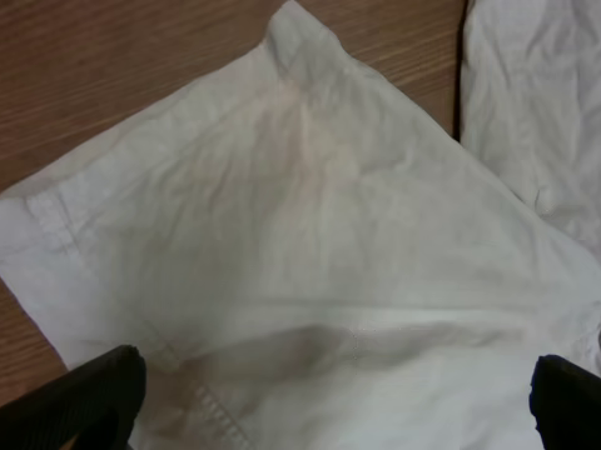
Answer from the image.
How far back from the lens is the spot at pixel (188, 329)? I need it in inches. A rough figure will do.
Close to 11 inches.

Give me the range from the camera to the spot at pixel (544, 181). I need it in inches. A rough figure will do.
It's roughly 12 inches from the lens.

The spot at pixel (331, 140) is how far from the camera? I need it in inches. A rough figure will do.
It's about 11 inches away.

